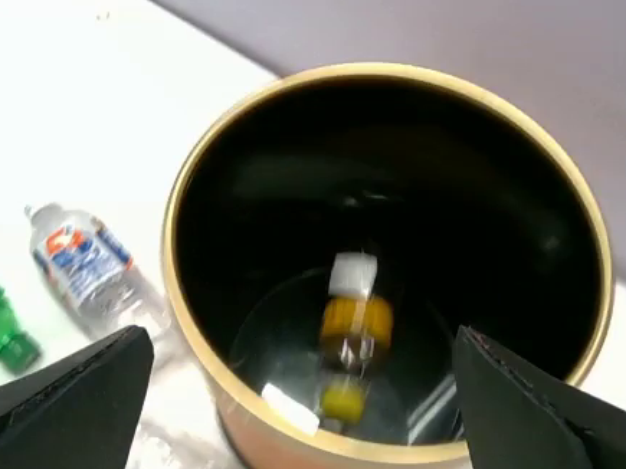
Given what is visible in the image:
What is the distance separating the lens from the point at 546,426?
0.088 meters

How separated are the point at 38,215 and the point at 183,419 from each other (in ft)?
0.756

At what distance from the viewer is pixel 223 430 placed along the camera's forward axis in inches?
18.69

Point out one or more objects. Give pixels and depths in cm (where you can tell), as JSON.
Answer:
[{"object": "yellow-labelled bottle", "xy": [354, 328], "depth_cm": 41.7}, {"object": "bin", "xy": [297, 466]}]

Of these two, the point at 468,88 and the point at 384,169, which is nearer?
the point at 468,88

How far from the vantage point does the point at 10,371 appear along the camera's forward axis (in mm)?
494

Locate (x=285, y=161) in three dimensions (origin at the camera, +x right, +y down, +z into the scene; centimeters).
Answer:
(-1.7, -4.6, 36.5)

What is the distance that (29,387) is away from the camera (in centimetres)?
10.0

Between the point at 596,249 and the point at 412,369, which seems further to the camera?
the point at 412,369

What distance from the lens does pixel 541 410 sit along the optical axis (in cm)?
9.1

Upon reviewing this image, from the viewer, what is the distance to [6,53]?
0.687 metres

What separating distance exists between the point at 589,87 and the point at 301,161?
0.256 meters

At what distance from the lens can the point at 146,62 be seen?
68.9cm

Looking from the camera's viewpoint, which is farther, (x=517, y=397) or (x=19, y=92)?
(x=19, y=92)

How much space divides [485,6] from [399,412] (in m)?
0.342

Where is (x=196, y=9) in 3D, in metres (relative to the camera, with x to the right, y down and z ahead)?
(-0.140, -0.270, 0.702)

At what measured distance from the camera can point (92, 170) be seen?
608mm

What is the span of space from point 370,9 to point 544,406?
50.7cm
